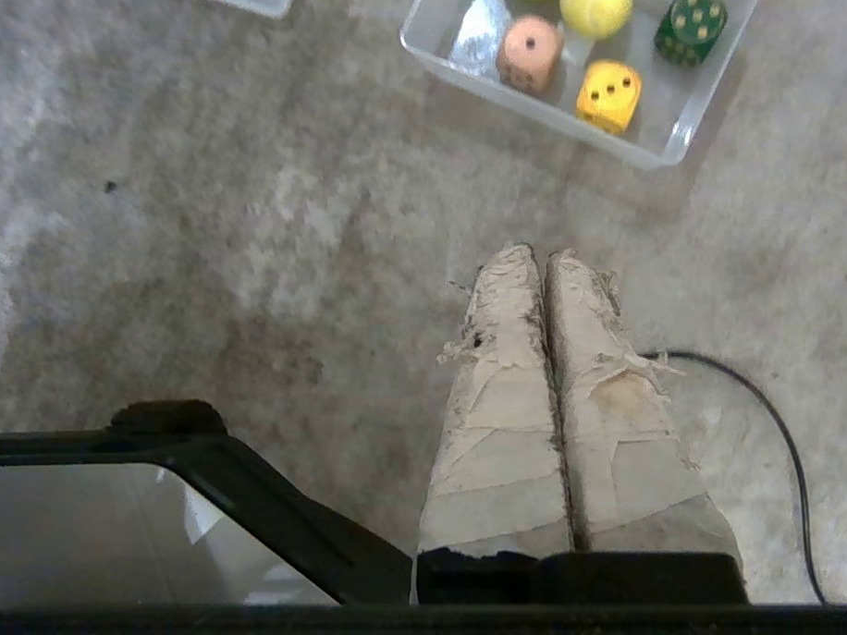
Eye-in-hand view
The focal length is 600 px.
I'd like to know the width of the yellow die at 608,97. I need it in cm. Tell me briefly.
5.0 centimeters or so.
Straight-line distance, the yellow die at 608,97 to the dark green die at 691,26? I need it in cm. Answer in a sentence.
That's roughly 9.6 centimeters.
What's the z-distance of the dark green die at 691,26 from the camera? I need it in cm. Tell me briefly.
51.9 centimeters, roughly.
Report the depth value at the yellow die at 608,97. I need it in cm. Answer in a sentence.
It's roughly 52.2 centimeters from the lens.
